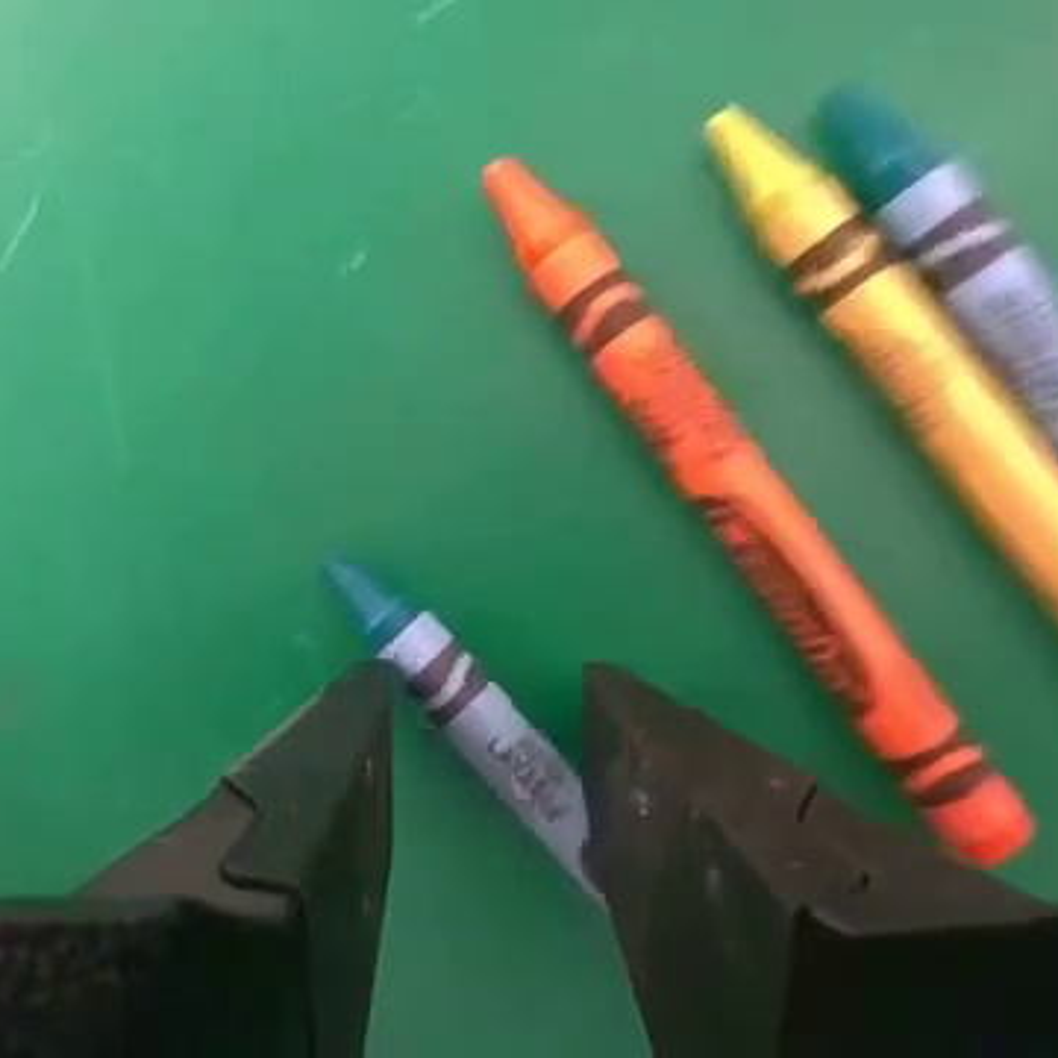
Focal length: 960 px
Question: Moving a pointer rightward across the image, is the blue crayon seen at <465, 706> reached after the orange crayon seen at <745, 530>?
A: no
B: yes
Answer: A

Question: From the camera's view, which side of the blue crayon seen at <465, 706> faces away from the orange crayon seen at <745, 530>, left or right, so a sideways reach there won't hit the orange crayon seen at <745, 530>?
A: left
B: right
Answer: A

